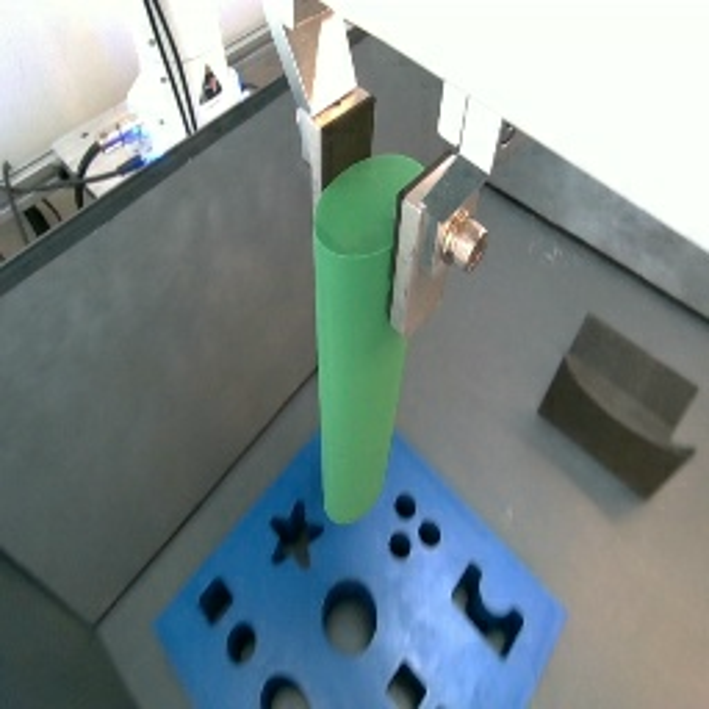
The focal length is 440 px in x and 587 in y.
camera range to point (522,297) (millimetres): 553
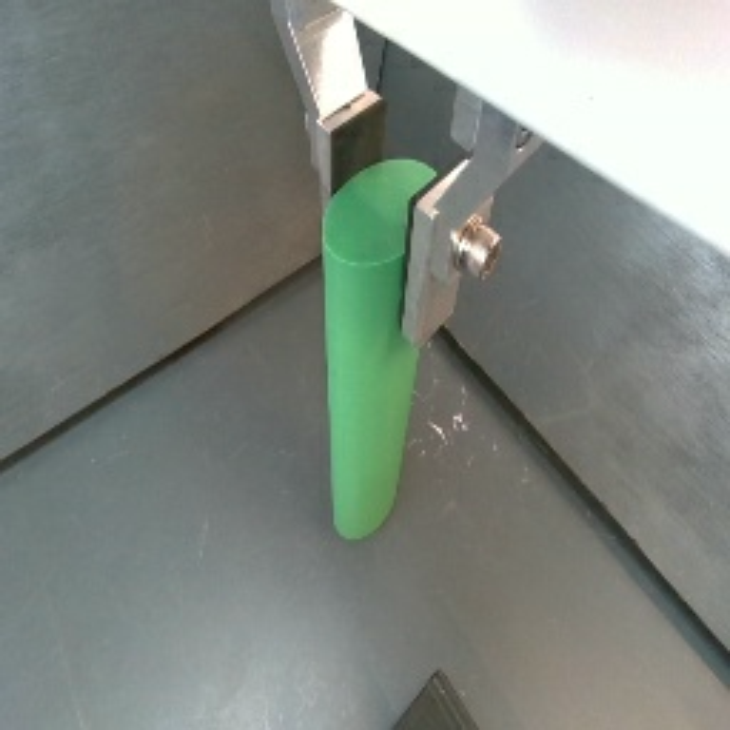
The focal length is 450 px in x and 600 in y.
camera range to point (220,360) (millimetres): 293
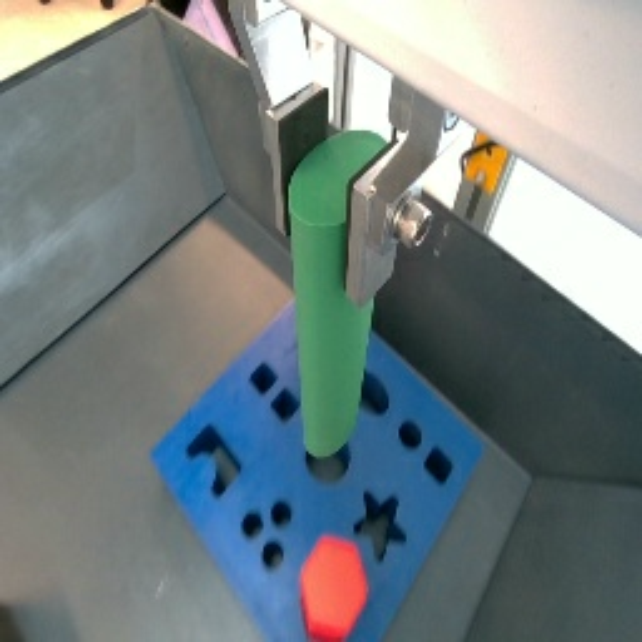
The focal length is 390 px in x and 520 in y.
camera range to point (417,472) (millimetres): 366
